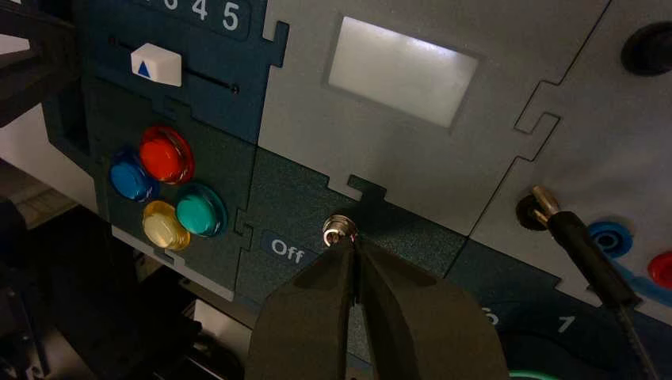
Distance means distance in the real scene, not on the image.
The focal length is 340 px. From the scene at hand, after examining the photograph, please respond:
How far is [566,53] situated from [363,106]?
0.065 m

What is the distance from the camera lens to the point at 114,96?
17.4 cm

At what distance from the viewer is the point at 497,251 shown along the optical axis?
0.432 ft

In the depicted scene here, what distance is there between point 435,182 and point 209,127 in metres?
0.105

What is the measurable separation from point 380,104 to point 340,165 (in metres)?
0.031

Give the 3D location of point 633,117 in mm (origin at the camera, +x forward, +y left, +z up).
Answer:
(99, -89, 22)

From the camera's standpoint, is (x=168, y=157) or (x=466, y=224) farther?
(x=168, y=157)

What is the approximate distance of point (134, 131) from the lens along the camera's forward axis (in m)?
0.179

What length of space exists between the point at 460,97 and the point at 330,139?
0.052 meters

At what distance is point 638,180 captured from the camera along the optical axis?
0.105m

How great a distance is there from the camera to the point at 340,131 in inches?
5.36

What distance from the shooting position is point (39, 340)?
277 mm

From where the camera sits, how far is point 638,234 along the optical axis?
0.111m

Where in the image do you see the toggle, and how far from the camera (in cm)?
(339,229), 14.9 cm

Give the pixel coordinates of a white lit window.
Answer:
[402, 70]

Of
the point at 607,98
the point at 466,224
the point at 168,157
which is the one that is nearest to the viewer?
the point at 607,98

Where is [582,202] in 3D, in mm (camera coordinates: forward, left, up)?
(113, -84, -4)

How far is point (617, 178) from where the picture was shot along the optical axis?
10.7 cm

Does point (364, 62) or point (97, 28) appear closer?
point (364, 62)
